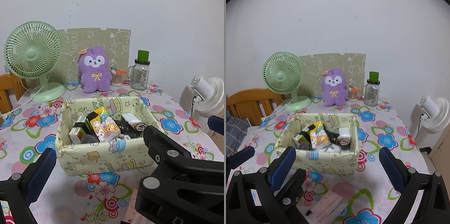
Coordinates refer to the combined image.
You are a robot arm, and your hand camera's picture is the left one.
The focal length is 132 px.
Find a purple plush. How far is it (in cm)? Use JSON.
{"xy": [95, 72], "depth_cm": 53.8}
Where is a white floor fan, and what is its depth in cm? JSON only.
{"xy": [210, 97], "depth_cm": 62.6}
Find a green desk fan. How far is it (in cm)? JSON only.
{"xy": [34, 59], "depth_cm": 36.5}
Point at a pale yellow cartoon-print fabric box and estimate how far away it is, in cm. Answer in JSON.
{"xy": [105, 155], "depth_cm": 20.9}
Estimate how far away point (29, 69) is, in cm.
38.5
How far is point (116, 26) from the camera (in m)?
0.544
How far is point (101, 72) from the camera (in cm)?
54.5
